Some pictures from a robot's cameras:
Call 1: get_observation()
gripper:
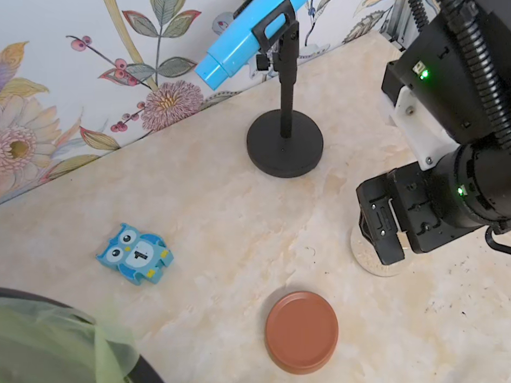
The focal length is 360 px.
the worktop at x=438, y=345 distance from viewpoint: 38.7 centimetres.
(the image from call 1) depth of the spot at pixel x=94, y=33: 43.7 centimetres.
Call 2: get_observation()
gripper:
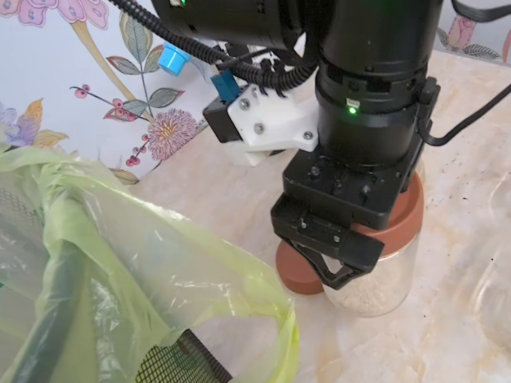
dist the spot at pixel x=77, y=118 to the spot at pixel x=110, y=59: 8.8 centimetres.
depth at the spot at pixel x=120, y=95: 58.5 centimetres.
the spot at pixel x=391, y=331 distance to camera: 34.4 centimetres.
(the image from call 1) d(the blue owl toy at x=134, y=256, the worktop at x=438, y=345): 36.2 centimetres.
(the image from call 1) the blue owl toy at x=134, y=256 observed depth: 44.5 centimetres.
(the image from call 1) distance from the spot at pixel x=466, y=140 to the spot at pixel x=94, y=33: 39.7 centimetres.
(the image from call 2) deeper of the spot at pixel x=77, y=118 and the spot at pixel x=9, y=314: The spot at pixel x=77, y=118.
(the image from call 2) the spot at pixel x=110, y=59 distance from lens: 56.0 centimetres.
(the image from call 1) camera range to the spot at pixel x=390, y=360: 38.3 centimetres.
